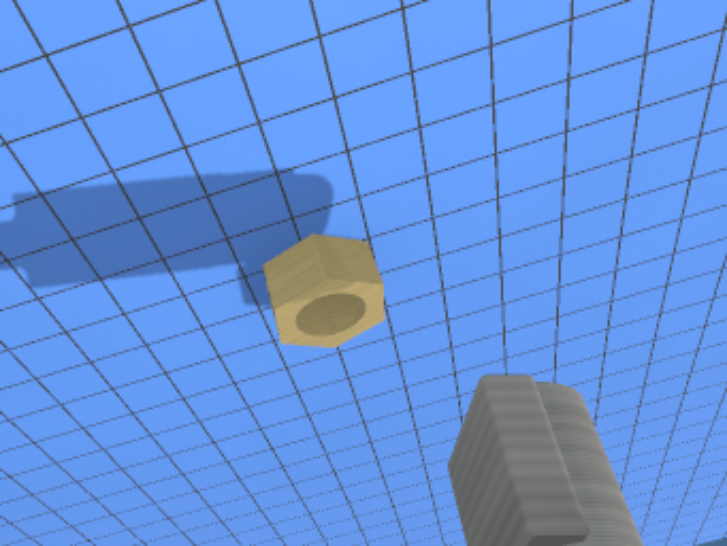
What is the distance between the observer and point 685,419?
252 mm

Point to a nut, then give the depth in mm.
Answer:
(320,276), 137 mm

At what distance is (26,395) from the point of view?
0.518 ft

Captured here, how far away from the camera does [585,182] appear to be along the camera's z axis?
0.15m

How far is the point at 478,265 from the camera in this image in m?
0.16
